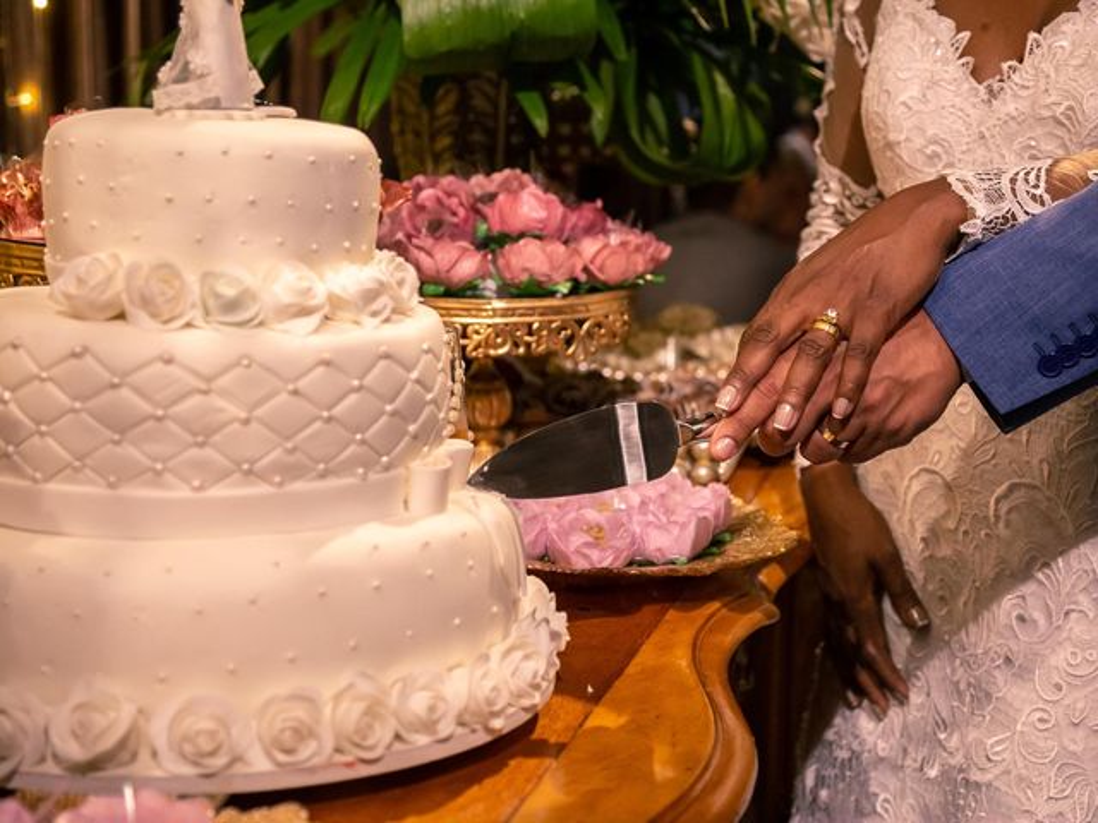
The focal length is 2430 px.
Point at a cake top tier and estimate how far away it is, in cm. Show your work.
Location: (215, 222)
Edges: (43, 194), (414, 273)
Size in pixels = sqrt((414 - 43)^2 + (273 - 194)^2) = 379 px
Actual size ≈ 20.6 cm
Distance = focal length * actual size / size in pixels = 2430 * 20.6 / 379 = 132.1 cm
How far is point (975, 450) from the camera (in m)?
1.71
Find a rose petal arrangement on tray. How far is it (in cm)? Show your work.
Location: (512, 239)
Edges: (381, 222), (666, 259)
Size in pixels = sqrt((666 - 381)^2 + (259 - 222)^2) = 287 px
Actual size ≈ 23.3 cm
Distance = focal length * actual size / size in pixels = 2430 * 23.3 / 287 = 197.3 cm
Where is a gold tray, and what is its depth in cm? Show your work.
Location: (733, 556)
Edges: (544, 580), (795, 532)
Size in pixels = sqrt((795 - 544)^2 + (580 - 532)^2) = 256 px
Actual size ≈ 17.9 cm
Distance = focal length * actual size / size in pixels = 2430 * 17.9 / 256 = 169.9 cm
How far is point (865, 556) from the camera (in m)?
1.76
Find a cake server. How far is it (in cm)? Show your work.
Location: (591, 451)
Edges: (469, 482), (716, 420)
Size in pixels = sqrt((716 - 469)^2 + (482 - 420)^2) = 255 px
Actual size ≈ 15.2 cm
Distance = focal length * actual size / size in pixels = 2430 * 15.2 / 255 = 144.8 cm
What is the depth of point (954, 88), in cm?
167.6
